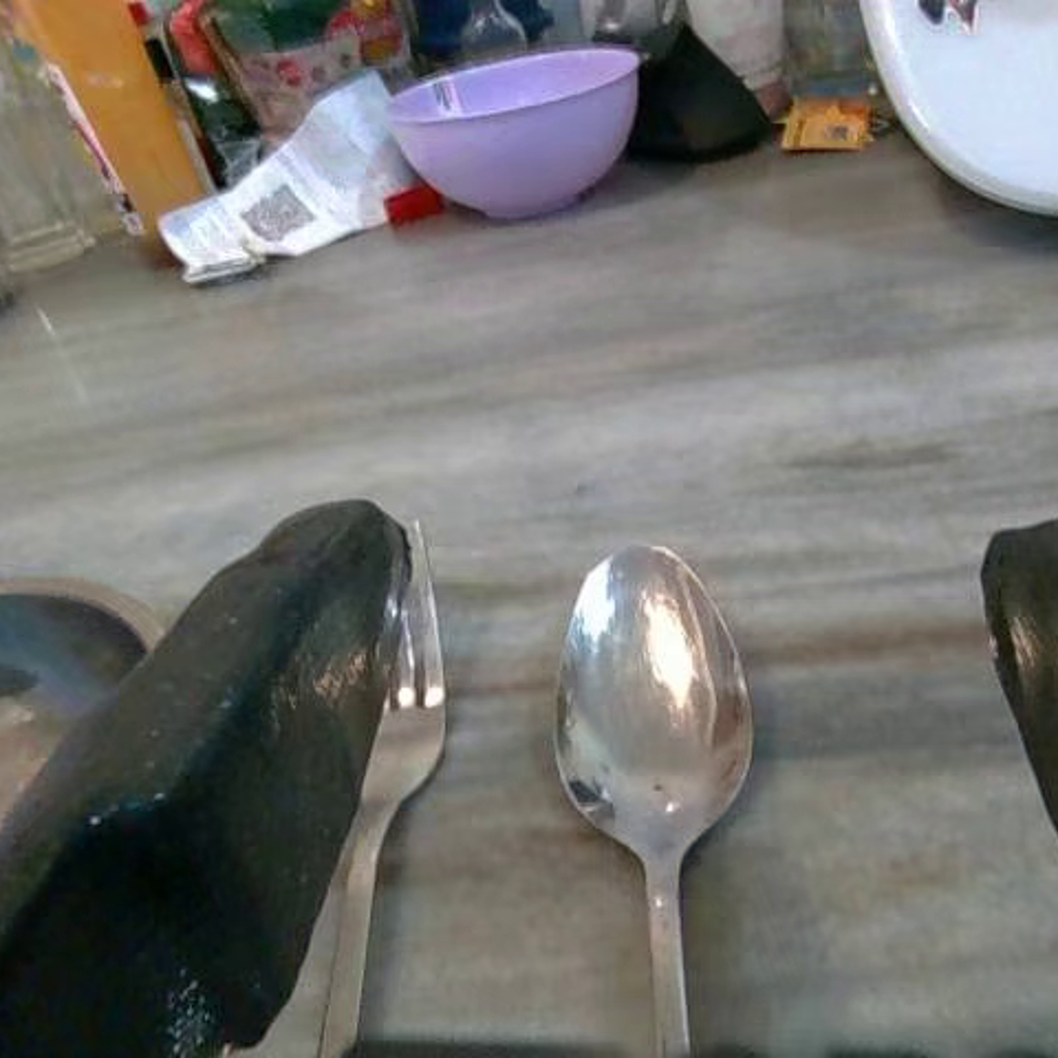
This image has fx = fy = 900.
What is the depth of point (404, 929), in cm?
16.0
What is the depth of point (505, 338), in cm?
36.1
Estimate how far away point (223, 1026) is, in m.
0.066
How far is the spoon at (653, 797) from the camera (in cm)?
17.8
